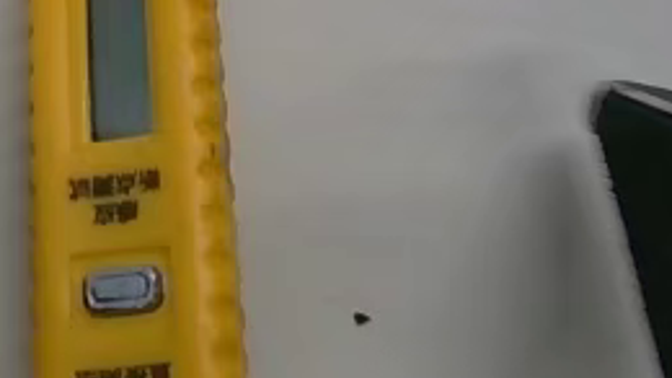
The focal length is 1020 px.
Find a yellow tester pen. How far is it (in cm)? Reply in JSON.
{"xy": [127, 97], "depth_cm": 9.3}
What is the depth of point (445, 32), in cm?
10.9
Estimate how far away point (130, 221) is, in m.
0.09
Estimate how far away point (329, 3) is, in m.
0.11
